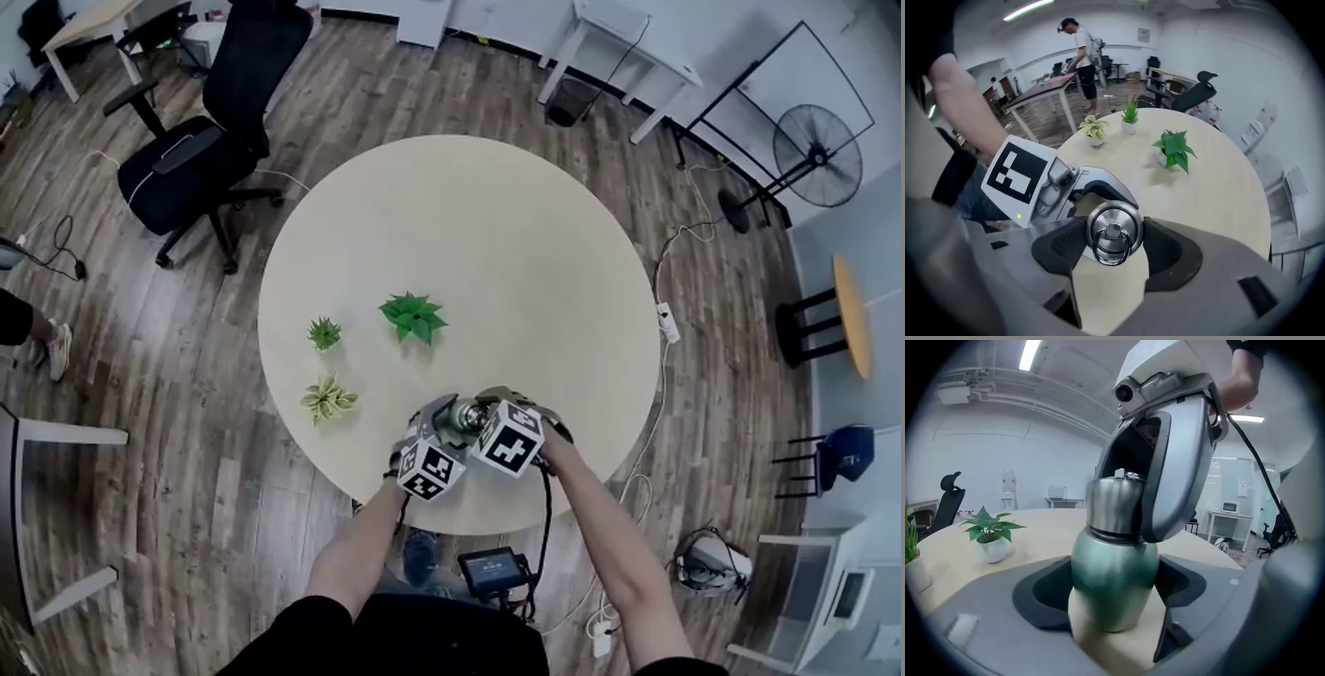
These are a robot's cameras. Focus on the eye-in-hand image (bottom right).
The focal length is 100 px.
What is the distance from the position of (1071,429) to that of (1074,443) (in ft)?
1.472

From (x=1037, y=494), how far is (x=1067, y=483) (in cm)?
80.9

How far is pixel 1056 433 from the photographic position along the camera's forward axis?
1.969 meters

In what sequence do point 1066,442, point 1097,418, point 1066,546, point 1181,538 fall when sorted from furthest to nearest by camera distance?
point 1097,418 > point 1066,442 > point 1181,538 > point 1066,546

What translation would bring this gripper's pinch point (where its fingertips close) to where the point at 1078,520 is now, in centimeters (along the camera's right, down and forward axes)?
(-18.4, 1.0, 35.2)

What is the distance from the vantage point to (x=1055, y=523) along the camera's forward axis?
1.225 feet

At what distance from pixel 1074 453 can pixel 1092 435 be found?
965mm

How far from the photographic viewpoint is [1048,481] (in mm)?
2077

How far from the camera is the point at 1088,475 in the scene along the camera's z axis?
2.888 meters

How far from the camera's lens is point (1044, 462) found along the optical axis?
1929 mm

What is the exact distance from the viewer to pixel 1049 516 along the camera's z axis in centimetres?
47.0

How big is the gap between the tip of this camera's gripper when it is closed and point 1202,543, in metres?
0.415

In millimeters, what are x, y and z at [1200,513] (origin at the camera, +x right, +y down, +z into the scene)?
(2637, 179, 2452)

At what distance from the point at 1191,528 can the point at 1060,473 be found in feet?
12.163

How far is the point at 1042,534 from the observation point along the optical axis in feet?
0.831

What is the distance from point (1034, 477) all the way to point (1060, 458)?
0.808m

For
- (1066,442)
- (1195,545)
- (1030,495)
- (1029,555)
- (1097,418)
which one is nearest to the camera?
(1029,555)

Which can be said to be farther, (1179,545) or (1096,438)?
(1096,438)

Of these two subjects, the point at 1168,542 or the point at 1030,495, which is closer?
the point at 1168,542

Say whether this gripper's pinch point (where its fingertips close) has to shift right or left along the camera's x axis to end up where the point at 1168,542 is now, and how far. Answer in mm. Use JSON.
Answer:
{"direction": "right", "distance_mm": 191}

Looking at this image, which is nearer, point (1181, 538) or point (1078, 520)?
point (1181, 538)

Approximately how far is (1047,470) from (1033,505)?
2.910 feet

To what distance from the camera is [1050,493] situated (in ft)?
5.421

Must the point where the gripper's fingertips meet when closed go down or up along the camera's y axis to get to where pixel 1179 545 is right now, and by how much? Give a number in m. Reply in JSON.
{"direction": "down", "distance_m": 0.084}

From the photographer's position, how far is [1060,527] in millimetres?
337

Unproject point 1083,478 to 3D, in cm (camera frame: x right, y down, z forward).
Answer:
(-89.3, -85.3, 277.3)

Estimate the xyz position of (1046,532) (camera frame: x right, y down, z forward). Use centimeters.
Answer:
(-21.5, 8.1, 27.3)
